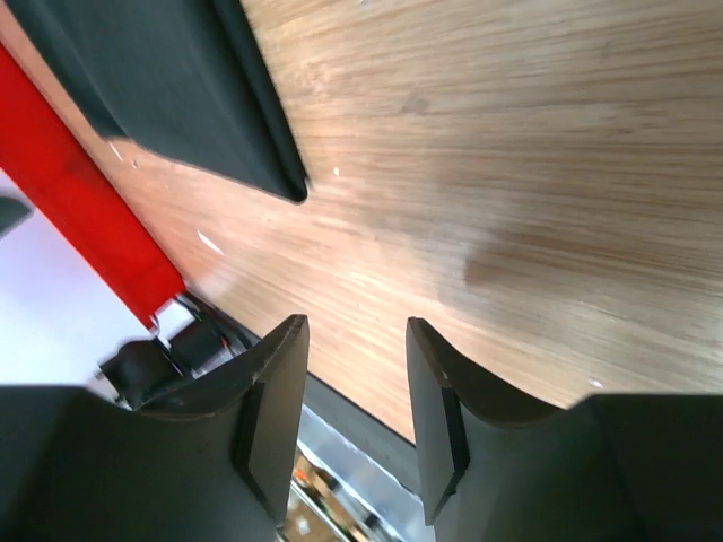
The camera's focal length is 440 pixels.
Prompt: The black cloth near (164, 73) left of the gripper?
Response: yep

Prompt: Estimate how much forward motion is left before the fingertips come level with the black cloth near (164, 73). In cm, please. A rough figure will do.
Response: 8

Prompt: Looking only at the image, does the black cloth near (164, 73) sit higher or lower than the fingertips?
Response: higher

